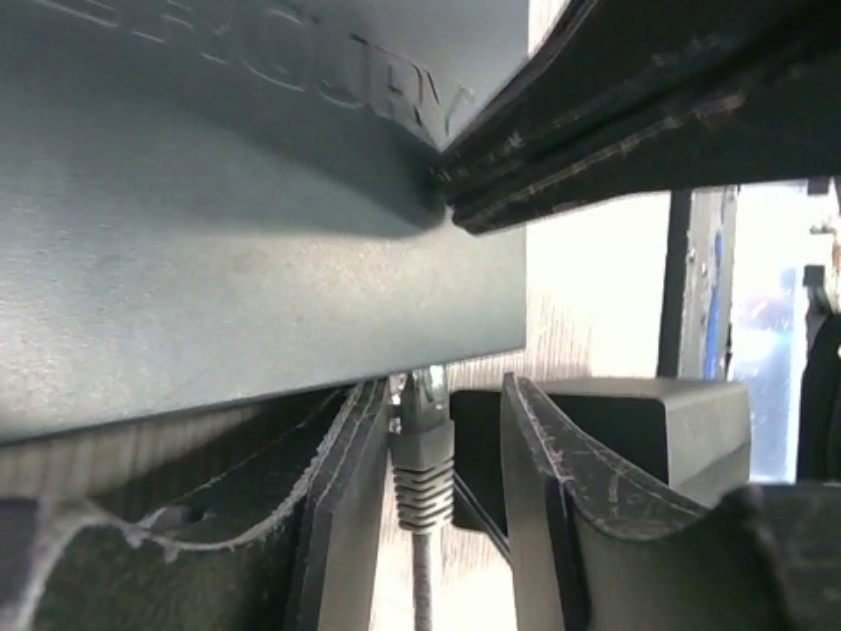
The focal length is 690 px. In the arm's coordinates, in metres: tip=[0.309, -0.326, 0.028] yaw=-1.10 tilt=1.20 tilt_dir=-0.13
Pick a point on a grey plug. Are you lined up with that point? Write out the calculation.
Grey plug: pixel (420, 466)
Spot straight below the gripper: (440, 387)
Error right in the picture ≈ -0.004 m
Error up in the picture ≈ -0.016 m
Picture right, in the arm's axes = (cos(yaw), sin(yaw)) = (cos(-1.10), sin(-1.10)) = (0.454, -0.891)
Picture up, in the arm's axes = (-sin(yaw), cos(yaw)) = (0.891, 0.454)
Move = error right × picture right + error up × picture up = -0.004 × (0.454, -0.891) + (-0.016) × (0.891, 0.454) = (-0.016, -0.004) m
Target = tip + move = (0.309, -0.326) + (-0.016, -0.004) = (0.293, -0.330) m
Length of the move = √((-0.016)² + (-0.004)²) = 0.016 m
Lined up (within 0.02 m)? 0.016 < 0.02, so yes
